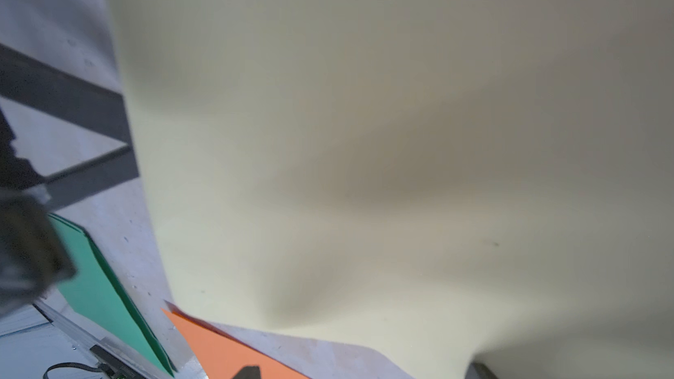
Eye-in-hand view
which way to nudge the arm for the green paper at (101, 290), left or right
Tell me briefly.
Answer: Left, as far as I can tell.
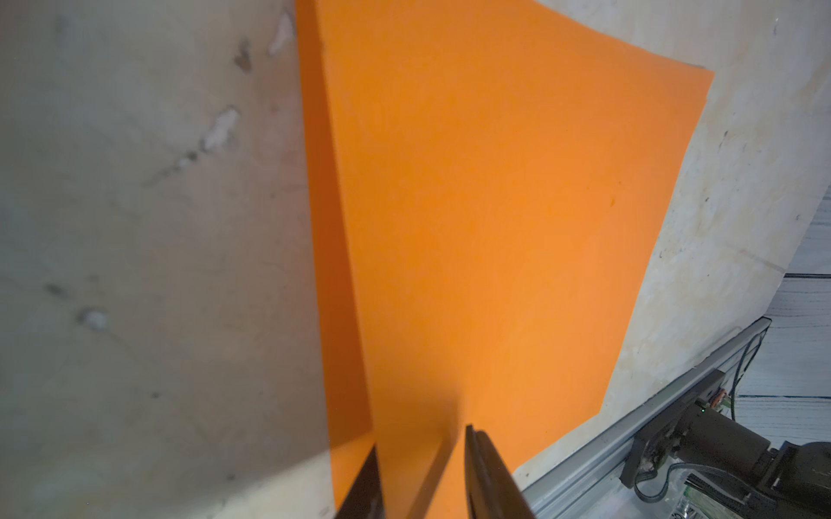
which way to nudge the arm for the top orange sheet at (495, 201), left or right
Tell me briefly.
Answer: Right, as far as I can tell.
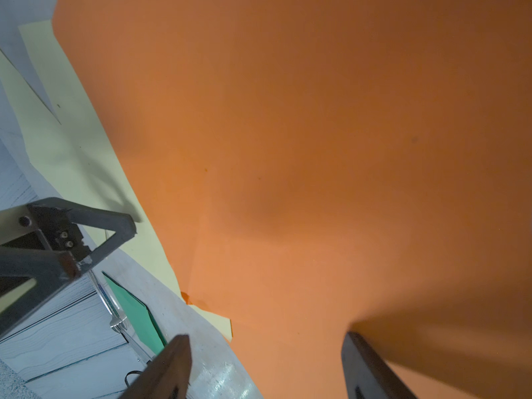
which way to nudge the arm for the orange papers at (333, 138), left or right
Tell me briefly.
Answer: Right, as far as I can tell.
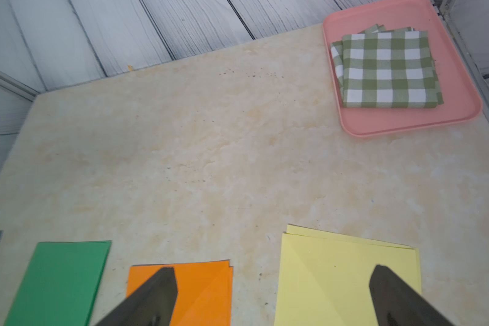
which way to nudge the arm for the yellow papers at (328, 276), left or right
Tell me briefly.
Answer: Right, as far as I can tell.
